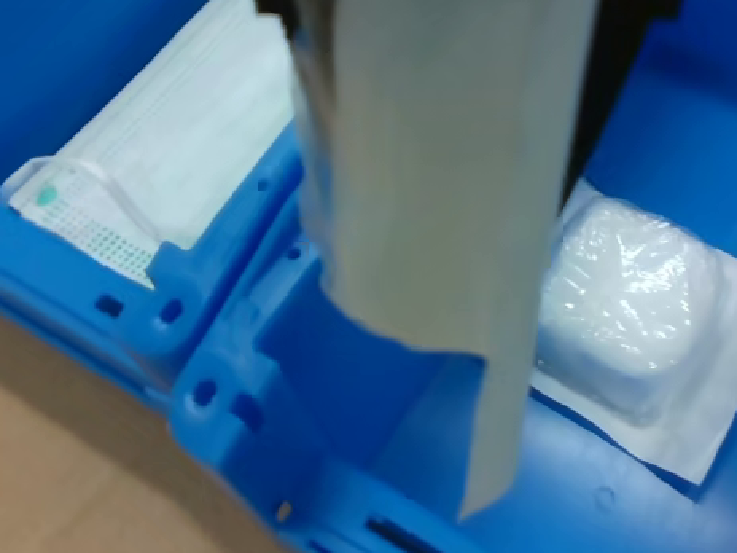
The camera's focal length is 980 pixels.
So how far is the surface at column 86, row 370 from the surface at column 613, row 281 in metres?
Answer:
~0.165 m.
Report the point-to-point distance between the surface at column 702, row 443 and the surface at column 120, row 10. I need it in metres.
Answer:
~0.233 m.
What's the as-the-crow-flies distance from the surface at column 38, row 155 to the surface at column 328, row 490 in metres?
Answer:
~0.182 m.
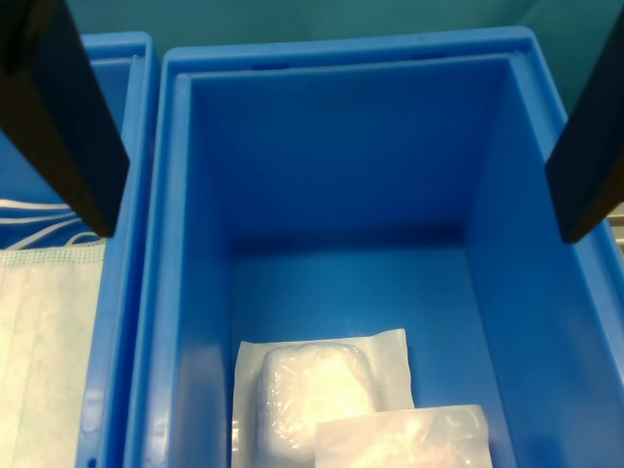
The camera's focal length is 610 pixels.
So how far is the surface at column 494, row 216 from the surface at column 500, row 270 in metres?
Answer:
~0.024 m.
Report the point-to-point distance between the surface at column 581, row 387 and the surface at column 33, row 213. I need it in metres.
Answer:
~0.250 m.
What's the as-the-crow-flies distance from the surface at column 571, row 33 to the surface at column 393, row 258 in metres?
Answer:
~0.164 m.
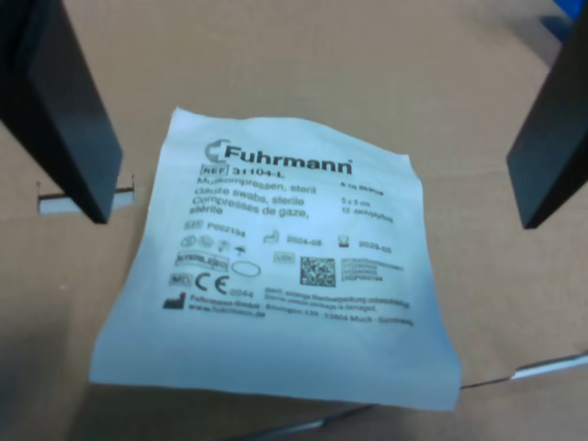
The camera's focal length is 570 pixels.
So how far is the surface at column 89, row 390 from the surface at column 503, row 426 in metres?
Answer:
~0.102 m.
Report the point-to-point distance between the surface at column 61, row 365 and the surface at column 494, row 76. I need it in metres.
Answer:
~0.215 m.
What's the as-the-crow-flies distance from the surface at column 8, row 244 to the surface at column 457, row 164 in metres?
Answer:
~0.153 m.
